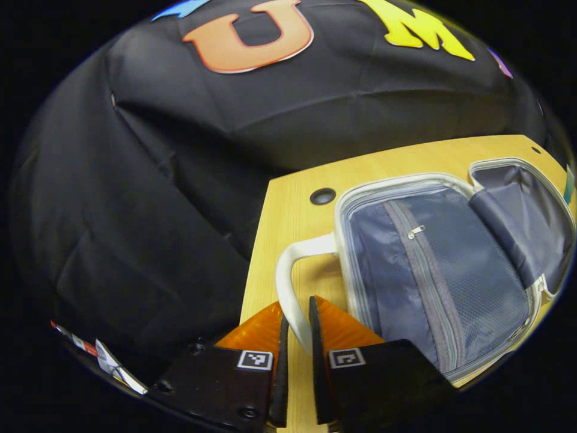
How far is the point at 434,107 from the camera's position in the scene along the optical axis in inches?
11.34

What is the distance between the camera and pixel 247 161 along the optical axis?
44.1cm

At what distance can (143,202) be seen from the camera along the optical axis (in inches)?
13.79

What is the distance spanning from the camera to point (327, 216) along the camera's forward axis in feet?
1.006

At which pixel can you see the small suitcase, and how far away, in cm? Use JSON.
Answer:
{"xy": [440, 270], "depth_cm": 13.0}

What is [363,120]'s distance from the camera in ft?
1.150

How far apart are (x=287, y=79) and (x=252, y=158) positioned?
22.8cm

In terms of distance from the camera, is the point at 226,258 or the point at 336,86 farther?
the point at 226,258

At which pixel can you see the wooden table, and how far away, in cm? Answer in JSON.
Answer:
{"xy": [283, 222], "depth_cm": 33.3}

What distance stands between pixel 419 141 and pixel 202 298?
2.536ft

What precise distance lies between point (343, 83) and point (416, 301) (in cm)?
44.0

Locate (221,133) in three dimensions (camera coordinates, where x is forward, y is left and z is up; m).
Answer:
(0.384, 0.158, 0.218)

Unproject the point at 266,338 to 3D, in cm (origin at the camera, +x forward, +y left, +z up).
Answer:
(8.1, 1.3, -7.3)

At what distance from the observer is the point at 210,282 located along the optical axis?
0.490 m

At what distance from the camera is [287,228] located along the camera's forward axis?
31.7 cm

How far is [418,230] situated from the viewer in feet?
0.568

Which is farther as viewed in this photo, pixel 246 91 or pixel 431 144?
pixel 431 144

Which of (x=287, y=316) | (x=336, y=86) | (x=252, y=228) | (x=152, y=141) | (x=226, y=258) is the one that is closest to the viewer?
(x=287, y=316)

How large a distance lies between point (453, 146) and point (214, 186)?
2.209 ft
